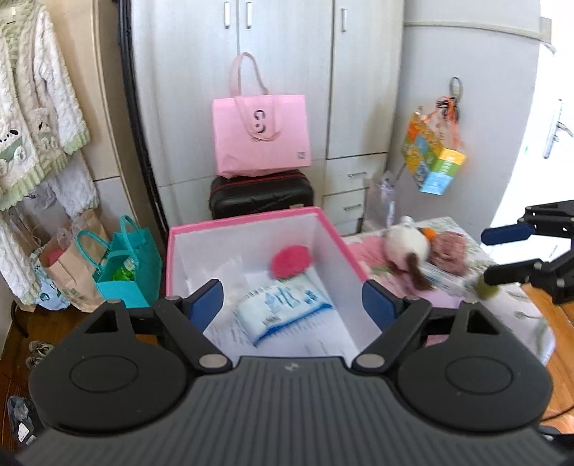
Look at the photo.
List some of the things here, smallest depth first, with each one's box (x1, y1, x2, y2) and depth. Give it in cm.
1. blue white wipes package: [236, 274, 333, 346], 33.1 cm
2. white pink storage box: [166, 207, 381, 363], 34.3 cm
3. pink plush toy: [429, 231, 467, 276], 37.6 cm
4. white plush toy: [385, 216, 432, 290], 38.6 cm
5. brown paper bag: [40, 210, 109, 312], 70.5 cm
6. colorful gift bag: [402, 110, 466, 195], 81.5 cm
7. pink tote bag: [212, 52, 311, 178], 84.5 cm
8. black suitcase: [209, 170, 314, 219], 85.5 cm
9. white wardrobe: [131, 0, 403, 234], 87.2 cm
10. colorful gift bag: [76, 216, 163, 308], 91.6 cm

